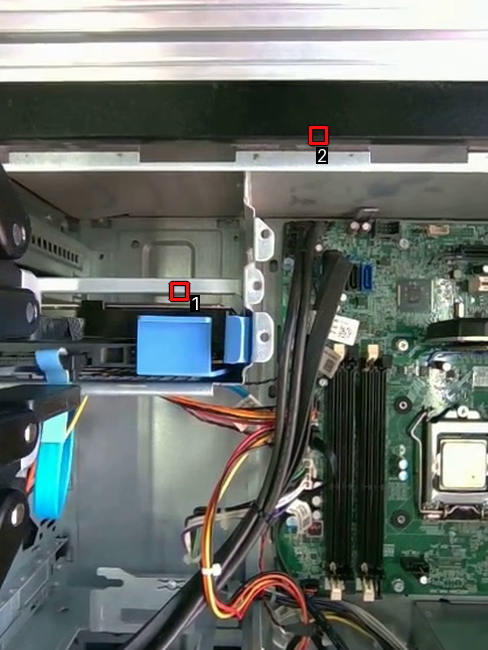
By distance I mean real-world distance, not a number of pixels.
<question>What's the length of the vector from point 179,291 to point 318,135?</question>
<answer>Somewhere around 0.070 m.</answer>
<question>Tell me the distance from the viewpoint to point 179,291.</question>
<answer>About 0.166 m.</answer>
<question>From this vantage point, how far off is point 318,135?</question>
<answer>0.146 m or so.</answer>
